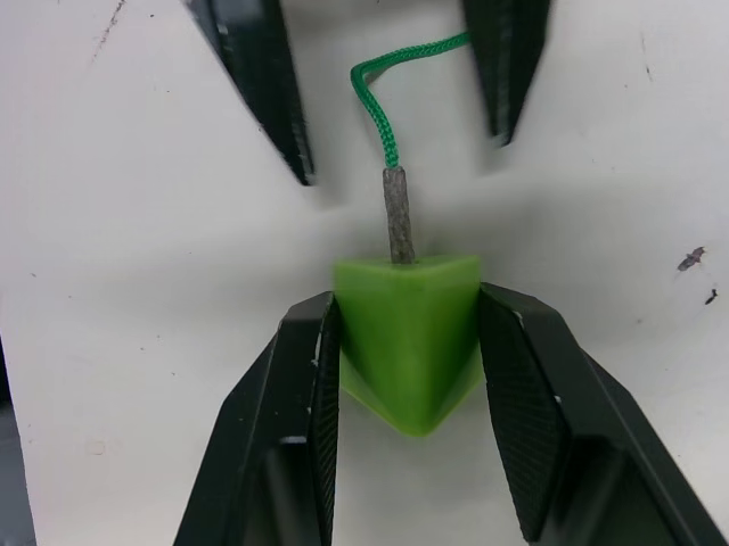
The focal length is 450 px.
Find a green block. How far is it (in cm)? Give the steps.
Pixel: (411, 358)
Edge pixels: (406, 265), (413, 434)
Size in pixels = √((413 − 406)² + (434 − 265)²) = 169 px
Actual size ≈ 3.3 cm
Distance from the camera = focal length × actual size / size in pixels = 450 × 3.3 / 169 = 8.8 cm
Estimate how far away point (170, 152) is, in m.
0.111
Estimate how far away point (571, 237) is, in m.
0.104
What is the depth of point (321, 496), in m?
0.065
